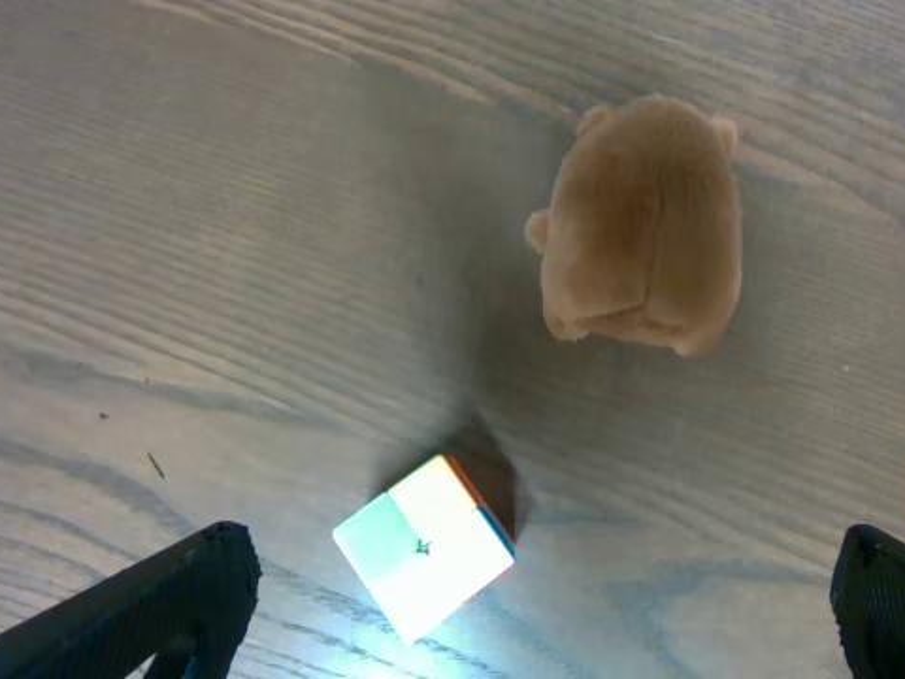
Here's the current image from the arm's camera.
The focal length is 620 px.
Would sliding the small multicoloured cube at (425, 544) leftward in the image start closing the horizontal gap to the plush at (634, 234)?
=> no
To put the plush at (634, 234) dead centre, is aiming the camera a bit more to the left the correct fix?
=> no
From the wrist camera's view, which side of the small multicoloured cube at (425, 544) faces away from the gripper: right or left?
=> left
